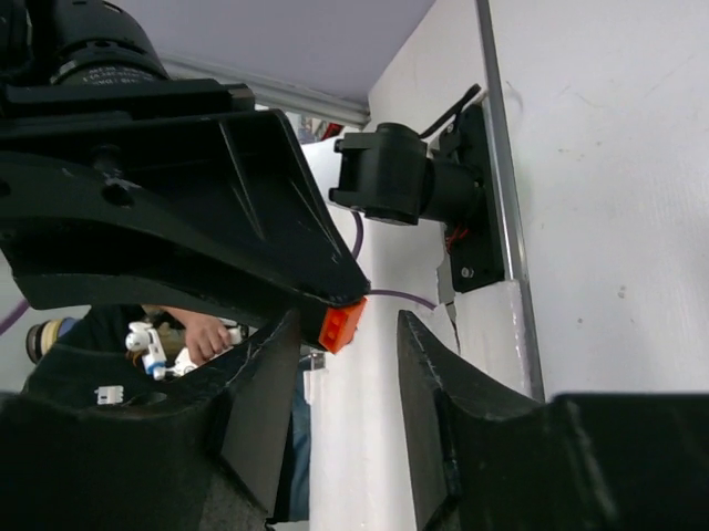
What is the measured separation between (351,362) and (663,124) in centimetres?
55.5

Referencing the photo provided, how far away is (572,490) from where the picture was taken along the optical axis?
0.030 m

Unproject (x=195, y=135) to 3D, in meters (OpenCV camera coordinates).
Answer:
(-0.058, -0.044, 0.149)

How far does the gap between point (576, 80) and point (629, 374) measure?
0.790 feet

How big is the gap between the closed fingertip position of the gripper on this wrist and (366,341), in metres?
0.549

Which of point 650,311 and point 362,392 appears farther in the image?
point 362,392

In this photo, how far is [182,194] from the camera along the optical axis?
0.143 m

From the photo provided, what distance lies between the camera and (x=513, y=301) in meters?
0.396

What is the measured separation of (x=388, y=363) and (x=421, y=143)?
0.338 m

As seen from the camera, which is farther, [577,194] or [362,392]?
[362,392]

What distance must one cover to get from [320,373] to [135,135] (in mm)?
755

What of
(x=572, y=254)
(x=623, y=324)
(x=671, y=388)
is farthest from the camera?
(x=572, y=254)

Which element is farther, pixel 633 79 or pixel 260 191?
pixel 633 79

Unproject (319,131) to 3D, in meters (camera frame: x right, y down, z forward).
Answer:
(-0.083, -0.250, 0.821)

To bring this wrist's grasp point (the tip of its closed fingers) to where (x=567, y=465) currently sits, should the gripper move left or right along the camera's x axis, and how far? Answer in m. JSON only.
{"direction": "right", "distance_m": 0.020}

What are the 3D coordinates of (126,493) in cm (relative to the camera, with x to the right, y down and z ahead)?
(-2.7, 2.6, 4.9)

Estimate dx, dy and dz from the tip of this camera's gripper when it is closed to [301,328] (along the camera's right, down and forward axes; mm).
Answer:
(-17, 5, 6)

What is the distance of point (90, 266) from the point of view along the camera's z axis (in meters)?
0.155

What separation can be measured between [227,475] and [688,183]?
31.8cm

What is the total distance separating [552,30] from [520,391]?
32.8 cm

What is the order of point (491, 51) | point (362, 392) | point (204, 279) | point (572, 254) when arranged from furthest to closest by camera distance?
point (362, 392) → point (491, 51) → point (572, 254) → point (204, 279)

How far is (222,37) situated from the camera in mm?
626

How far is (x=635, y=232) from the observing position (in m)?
0.303

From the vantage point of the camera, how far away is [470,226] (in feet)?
1.486

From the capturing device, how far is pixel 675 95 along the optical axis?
11.34 inches

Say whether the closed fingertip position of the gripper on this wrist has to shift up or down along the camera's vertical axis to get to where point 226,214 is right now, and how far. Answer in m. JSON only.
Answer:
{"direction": "up", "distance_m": 0.035}

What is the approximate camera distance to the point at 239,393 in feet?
0.260
